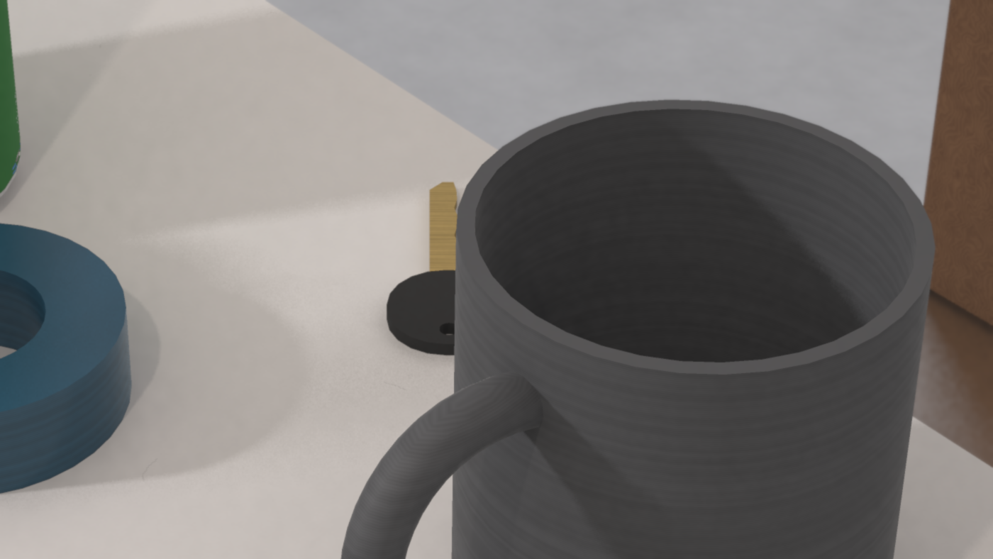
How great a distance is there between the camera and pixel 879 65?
94.12 inches

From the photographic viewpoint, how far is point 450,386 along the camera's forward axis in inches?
21.98

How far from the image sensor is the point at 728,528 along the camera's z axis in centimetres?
45.3

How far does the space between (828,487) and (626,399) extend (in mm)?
39

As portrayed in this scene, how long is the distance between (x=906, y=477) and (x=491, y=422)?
0.412 ft

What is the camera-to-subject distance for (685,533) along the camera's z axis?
1.486ft

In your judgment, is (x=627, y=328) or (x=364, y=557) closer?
(x=364, y=557)

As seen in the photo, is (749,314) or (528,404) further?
(749,314)

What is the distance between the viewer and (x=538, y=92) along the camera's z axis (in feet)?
7.696

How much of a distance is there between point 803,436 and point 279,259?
0.176 m

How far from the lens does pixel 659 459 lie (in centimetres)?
44.5

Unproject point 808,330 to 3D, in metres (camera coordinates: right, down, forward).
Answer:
(0.056, 0.009, 0.511)

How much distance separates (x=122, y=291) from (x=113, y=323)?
0.010m

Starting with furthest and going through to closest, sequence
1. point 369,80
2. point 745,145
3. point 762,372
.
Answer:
point 369,80
point 745,145
point 762,372

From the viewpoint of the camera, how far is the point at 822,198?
494 mm

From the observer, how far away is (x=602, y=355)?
43.7 cm

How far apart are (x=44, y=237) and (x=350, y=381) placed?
0.067m

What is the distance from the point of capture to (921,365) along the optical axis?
2057 mm

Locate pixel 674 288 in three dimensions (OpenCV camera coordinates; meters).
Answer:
(0.032, 0.002, 0.517)

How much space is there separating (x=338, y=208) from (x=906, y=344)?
0.185 m

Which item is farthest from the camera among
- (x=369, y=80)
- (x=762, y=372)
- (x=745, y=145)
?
(x=369, y=80)

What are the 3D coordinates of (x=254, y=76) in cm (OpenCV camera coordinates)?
(-5.5, -4.6, 65.0)
